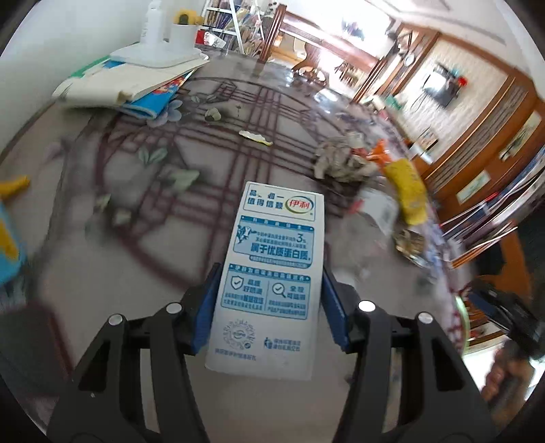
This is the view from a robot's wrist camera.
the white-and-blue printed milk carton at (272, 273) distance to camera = 101 mm
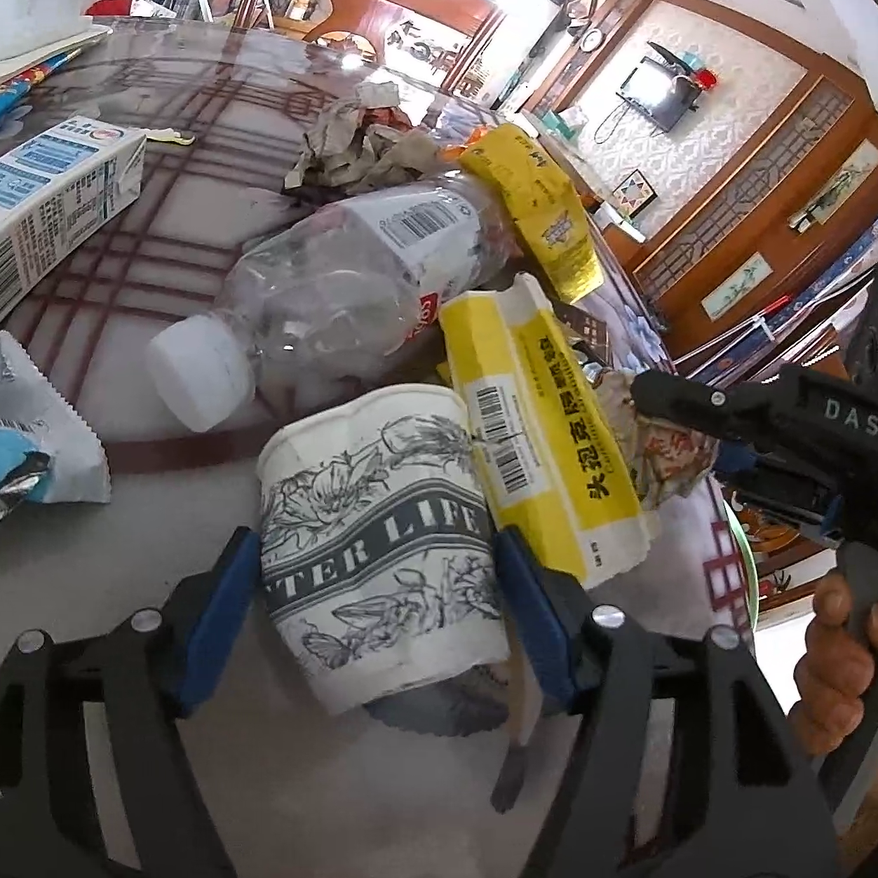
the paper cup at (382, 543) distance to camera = 103 mm
